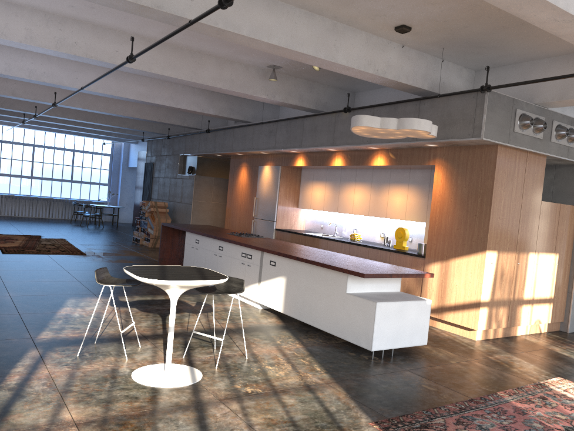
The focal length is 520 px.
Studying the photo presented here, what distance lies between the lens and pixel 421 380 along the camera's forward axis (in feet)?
17.0

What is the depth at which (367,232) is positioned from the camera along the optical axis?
10.2 meters

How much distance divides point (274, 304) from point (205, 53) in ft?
14.1

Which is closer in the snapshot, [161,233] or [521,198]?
[521,198]

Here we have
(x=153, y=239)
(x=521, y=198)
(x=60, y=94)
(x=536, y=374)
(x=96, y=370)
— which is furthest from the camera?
(x=153, y=239)

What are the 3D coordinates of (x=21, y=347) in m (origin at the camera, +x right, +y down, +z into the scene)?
(-2.60, 1.30, 5.22)

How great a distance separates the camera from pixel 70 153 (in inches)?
899

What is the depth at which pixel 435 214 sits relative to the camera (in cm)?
777

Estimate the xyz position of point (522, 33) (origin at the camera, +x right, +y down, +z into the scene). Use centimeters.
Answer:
(285, -220, 620)

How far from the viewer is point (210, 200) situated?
48.4ft

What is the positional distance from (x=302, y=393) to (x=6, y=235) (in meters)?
12.6

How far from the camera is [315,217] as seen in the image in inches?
461

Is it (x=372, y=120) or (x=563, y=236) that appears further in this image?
(x=563, y=236)

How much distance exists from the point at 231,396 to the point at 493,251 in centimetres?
437

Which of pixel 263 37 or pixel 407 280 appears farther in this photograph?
pixel 407 280

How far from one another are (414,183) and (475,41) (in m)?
2.82

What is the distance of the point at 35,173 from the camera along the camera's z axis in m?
22.2

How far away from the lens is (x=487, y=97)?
656 cm

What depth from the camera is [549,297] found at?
7913mm

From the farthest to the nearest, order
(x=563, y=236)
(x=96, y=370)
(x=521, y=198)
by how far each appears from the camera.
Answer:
1. (x=563, y=236)
2. (x=521, y=198)
3. (x=96, y=370)

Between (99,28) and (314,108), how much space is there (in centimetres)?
396

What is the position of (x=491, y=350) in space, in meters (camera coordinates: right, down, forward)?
(2.66, 1.75, 6.59)

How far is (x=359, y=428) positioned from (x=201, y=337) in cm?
268
